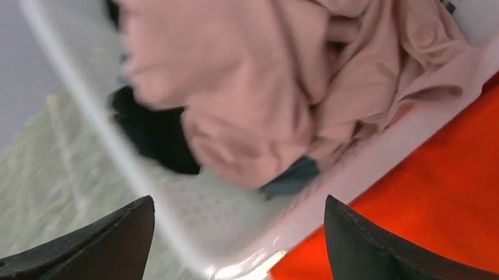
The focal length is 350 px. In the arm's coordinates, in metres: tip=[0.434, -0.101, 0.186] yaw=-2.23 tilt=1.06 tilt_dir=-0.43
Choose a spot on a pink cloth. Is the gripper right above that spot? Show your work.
Pink cloth: pixel (290, 56)
Going straight down, the gripper lands at: (285, 209)
Error right in the picture ≈ 0.006 m
Error up in the picture ≈ 0.096 m
Picture right, in the arm's axes = (cos(yaw), sin(yaw)) = (cos(-2.23), sin(-2.23)) = (-0.612, -0.790)
Picture up, in the arm's axes = (-sin(yaw), cos(yaw)) = (0.790, -0.612)
Move = error right · picture right + error up · picture up = 0.006 · (-0.612, -0.790) + 0.096 · (0.790, -0.612) = (0.072, -0.063) m
Target = tip + move = (0.434, -0.101) + (0.072, -0.063) = (0.506, -0.164) m
Length of the move = √(0.072² + (-0.063)²) = 0.096 m
Lined up (within 0.02 m)? 0.096 ≥ 0.02, so no
